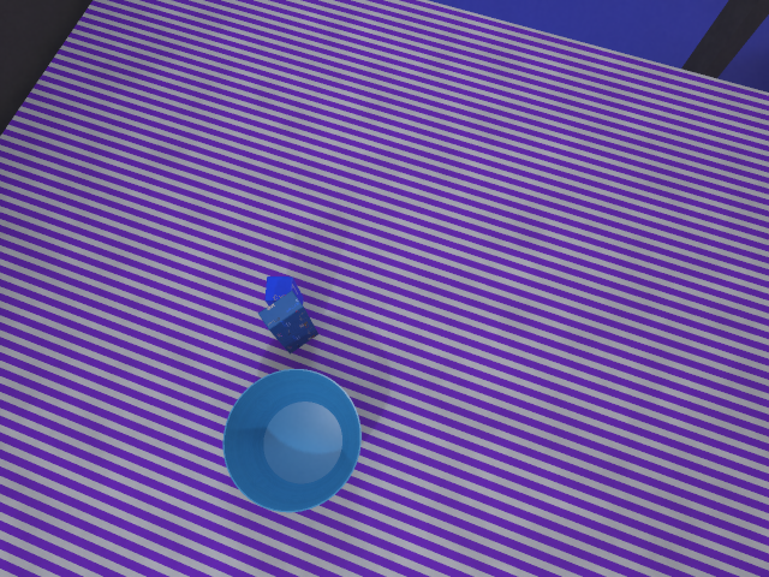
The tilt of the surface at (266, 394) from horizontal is 70°.
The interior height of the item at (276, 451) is 6.9 centimetres.
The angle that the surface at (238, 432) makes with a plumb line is 17°.
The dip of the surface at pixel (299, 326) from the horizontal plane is 90°.
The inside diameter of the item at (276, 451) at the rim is 14.0 centimetres.
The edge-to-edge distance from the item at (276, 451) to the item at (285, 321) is 3.4 centimetres.
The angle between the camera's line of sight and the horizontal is 71°.
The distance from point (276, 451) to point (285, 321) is 16.4 centimetres.
